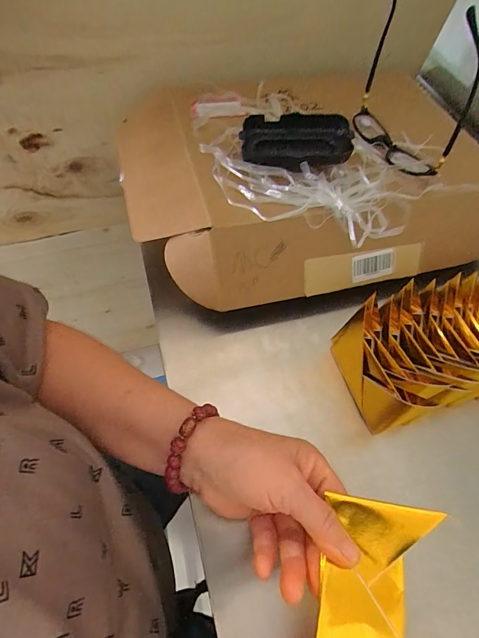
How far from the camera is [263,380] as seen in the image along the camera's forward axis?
345 mm

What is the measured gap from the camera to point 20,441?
210mm

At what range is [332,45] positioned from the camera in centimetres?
56.7

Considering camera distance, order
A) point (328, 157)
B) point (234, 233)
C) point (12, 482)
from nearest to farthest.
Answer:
1. point (12, 482)
2. point (234, 233)
3. point (328, 157)

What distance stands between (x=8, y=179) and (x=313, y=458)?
0.556 m

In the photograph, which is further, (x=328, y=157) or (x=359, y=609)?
(x=328, y=157)

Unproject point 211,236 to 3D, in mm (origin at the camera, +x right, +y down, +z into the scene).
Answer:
(-26, -77, 329)

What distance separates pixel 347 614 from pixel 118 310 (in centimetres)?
82.1

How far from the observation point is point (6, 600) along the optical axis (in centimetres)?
15.4

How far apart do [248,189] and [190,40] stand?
0.250 metres

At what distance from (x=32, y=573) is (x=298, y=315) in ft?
1.036

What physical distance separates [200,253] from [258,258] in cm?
5.6

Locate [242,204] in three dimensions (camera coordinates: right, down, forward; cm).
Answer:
(0.3, -11.0, 34.0)

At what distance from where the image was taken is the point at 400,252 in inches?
15.08

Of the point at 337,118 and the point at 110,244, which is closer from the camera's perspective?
the point at 337,118

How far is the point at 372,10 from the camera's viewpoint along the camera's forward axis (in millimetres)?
538

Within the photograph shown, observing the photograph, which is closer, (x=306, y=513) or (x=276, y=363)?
(x=306, y=513)

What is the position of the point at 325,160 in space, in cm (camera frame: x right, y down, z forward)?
(8.9, -16.4, 36.8)

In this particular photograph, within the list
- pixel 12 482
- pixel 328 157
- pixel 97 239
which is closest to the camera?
pixel 12 482

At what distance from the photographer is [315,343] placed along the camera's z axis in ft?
1.207

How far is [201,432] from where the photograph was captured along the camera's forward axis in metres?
0.245

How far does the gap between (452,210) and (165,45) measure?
39.4 centimetres

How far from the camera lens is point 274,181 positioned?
1.123 ft
